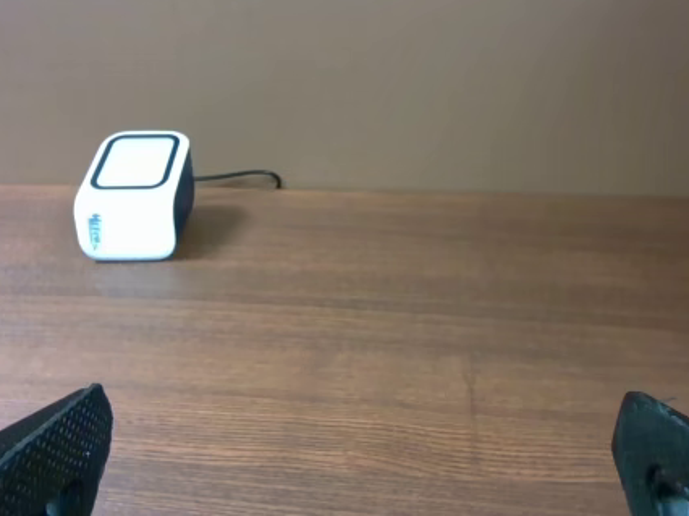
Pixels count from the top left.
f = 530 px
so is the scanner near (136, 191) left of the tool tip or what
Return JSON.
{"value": true}
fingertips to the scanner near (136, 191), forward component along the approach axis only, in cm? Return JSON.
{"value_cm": 37}
